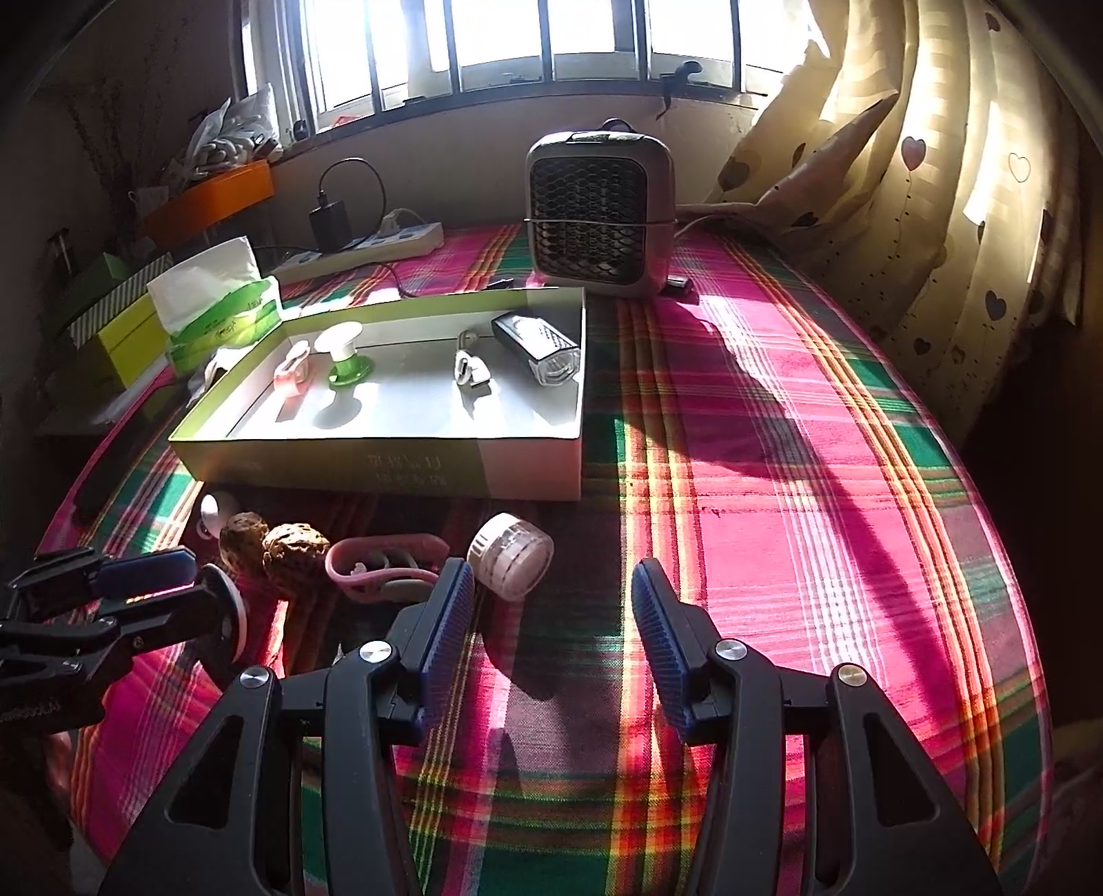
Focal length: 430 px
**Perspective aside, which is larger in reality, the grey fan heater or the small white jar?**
The grey fan heater.

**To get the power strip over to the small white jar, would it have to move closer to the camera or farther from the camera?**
Closer.

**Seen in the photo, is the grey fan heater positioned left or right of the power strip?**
Right.

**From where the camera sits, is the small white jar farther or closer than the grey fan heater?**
Closer.

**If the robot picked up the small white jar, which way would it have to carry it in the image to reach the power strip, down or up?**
Up.

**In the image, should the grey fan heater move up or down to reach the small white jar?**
Down.

